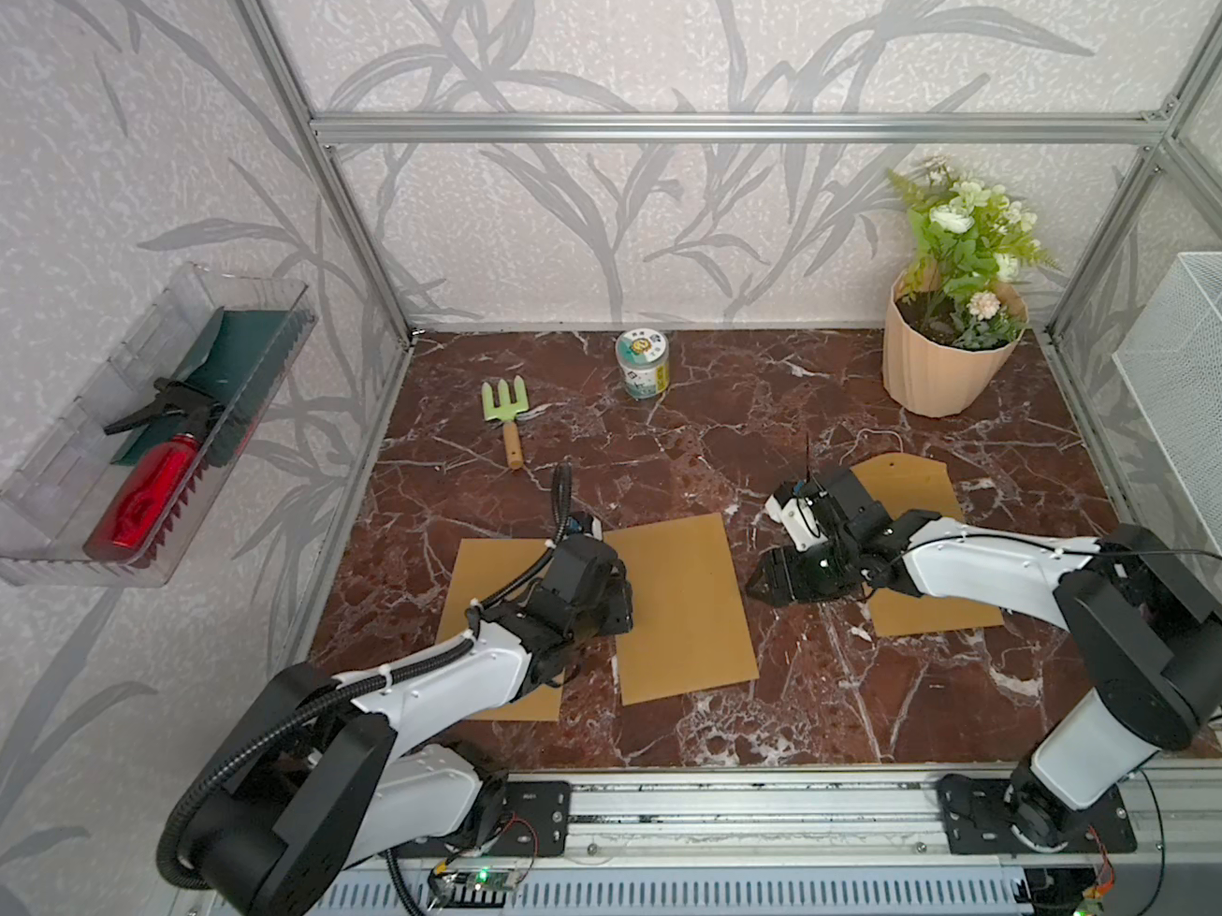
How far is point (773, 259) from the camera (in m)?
1.163
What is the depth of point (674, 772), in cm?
79.0
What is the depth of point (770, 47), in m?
0.903
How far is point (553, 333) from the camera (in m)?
1.226
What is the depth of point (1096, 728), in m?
0.551
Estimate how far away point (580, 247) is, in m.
1.139
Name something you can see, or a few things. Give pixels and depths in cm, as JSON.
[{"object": "green artificial plant", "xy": [974, 245], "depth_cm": 92.8}, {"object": "aluminium frame back bar", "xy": [1151, 127], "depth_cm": 95.3}, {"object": "green dustpan scoop", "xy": [243, 346], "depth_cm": 76.3}, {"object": "aluminium front rail", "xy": [1190, 823], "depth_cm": 75.5}]
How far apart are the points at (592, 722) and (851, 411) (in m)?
0.597
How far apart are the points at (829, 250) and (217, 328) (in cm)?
86.6
